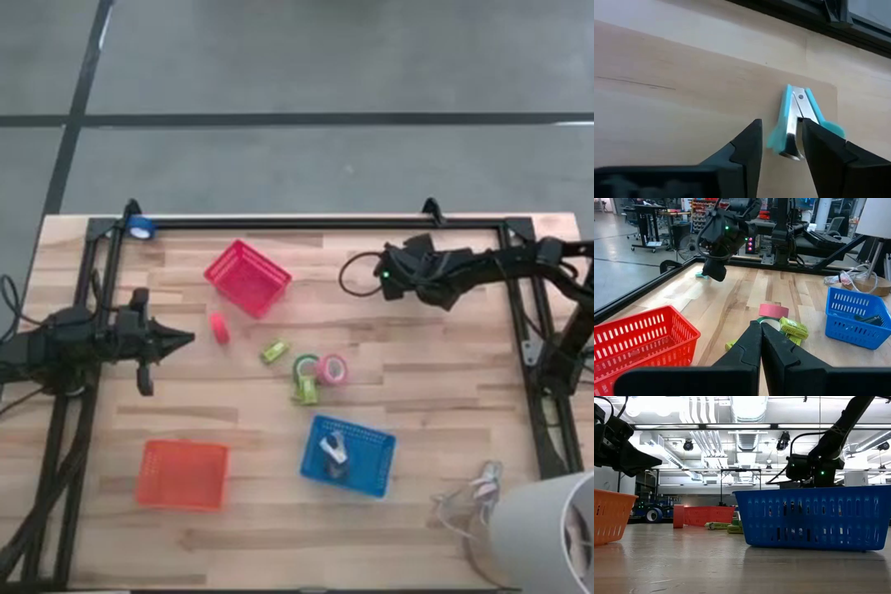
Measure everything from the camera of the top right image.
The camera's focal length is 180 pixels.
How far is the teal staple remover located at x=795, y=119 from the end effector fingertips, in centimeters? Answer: The distance from the fingertips to the teal staple remover located at x=795, y=119 is 1.6 centimeters.
